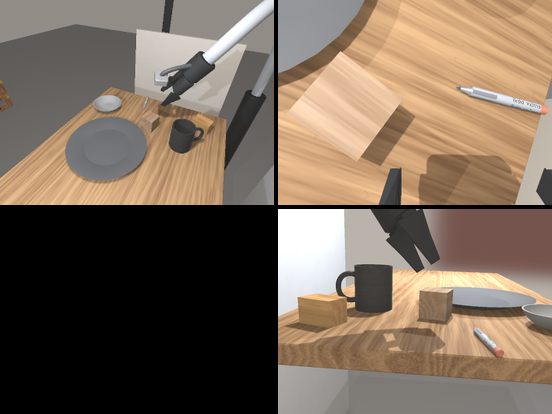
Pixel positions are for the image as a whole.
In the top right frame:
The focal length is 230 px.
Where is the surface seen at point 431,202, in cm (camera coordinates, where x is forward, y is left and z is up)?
(19.8, -1.5, -8.9)

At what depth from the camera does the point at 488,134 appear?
0.222 metres

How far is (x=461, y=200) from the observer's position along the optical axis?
0.674 feet

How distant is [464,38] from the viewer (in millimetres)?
229

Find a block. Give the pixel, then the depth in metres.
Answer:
[345, 106], 0.141 metres

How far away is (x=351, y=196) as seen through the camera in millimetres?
180

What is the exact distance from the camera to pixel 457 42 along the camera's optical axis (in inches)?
8.92

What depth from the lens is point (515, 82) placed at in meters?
0.239

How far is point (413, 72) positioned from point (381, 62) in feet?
0.098

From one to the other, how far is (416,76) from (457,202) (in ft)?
0.402

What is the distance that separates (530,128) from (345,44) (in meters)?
0.201

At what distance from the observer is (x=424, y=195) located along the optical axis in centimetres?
19.7

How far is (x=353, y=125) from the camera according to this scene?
0.462ft

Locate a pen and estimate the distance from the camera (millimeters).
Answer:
(504, 100), 222 millimeters

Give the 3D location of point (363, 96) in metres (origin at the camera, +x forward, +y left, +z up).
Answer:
(0.145, 0.033, 0.004)
